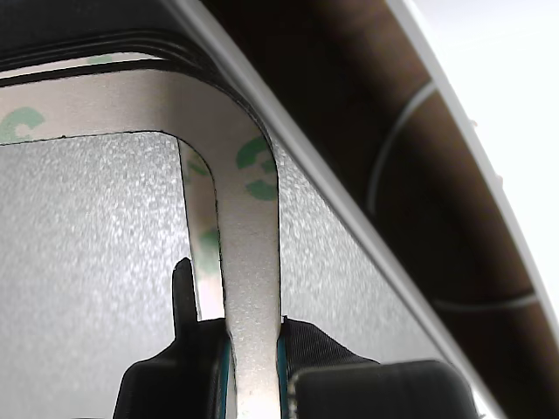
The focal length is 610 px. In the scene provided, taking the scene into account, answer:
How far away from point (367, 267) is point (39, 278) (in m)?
0.10

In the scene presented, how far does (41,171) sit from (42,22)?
4.3 cm

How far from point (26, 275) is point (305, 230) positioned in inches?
3.43

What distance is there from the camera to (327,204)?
0.569 ft

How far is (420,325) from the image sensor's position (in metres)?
0.20

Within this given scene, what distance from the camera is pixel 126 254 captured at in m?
0.17

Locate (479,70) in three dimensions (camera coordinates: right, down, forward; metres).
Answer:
(0.063, -0.051, 0.185)

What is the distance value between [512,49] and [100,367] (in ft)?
0.57

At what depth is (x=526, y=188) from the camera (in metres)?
0.22

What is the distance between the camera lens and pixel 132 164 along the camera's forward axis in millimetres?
156

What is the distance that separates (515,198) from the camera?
222 millimetres

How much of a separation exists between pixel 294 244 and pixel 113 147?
60 millimetres

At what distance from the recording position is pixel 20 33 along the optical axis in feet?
0.43

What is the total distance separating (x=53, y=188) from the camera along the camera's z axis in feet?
0.51

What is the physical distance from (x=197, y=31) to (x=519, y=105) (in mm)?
115

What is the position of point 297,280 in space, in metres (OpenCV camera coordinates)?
(0.002, 0.017, 0.183)

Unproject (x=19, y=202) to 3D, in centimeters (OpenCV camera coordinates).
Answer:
(-7.7, -0.6, 15.6)

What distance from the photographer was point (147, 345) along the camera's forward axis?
0.619ft
